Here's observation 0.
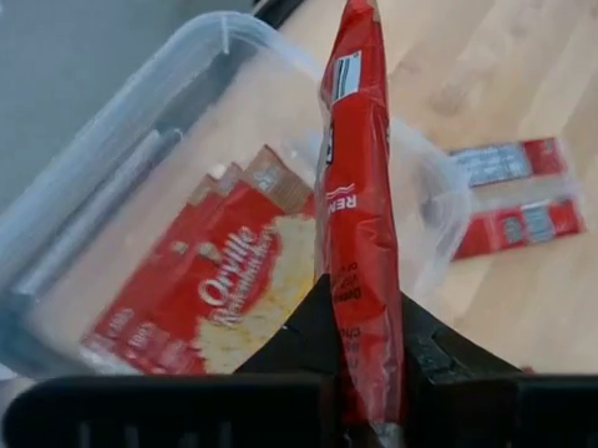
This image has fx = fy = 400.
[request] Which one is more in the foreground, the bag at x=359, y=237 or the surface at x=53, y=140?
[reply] The bag at x=359, y=237
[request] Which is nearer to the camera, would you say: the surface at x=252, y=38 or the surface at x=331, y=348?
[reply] The surface at x=331, y=348
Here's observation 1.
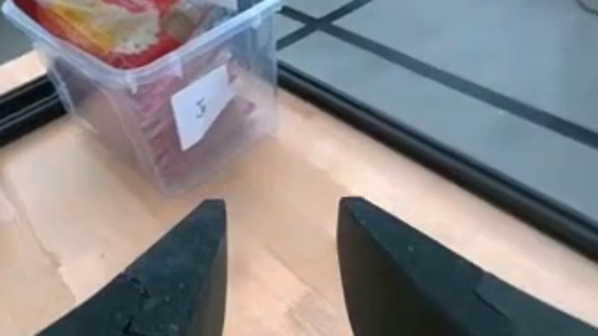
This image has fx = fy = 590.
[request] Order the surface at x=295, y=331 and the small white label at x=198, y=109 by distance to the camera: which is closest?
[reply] The surface at x=295, y=331
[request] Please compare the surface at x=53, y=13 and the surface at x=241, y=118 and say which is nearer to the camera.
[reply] The surface at x=53, y=13
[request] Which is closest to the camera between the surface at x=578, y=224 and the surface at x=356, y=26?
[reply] The surface at x=578, y=224
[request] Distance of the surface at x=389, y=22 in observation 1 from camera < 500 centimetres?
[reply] Yep
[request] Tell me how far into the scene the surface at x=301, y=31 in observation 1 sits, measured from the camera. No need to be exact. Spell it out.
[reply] Two hundred forty-three centimetres
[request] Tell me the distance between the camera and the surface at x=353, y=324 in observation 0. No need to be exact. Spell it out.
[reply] Seven centimetres
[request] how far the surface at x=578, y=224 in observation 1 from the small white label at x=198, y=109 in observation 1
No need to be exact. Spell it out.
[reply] Thirty centimetres
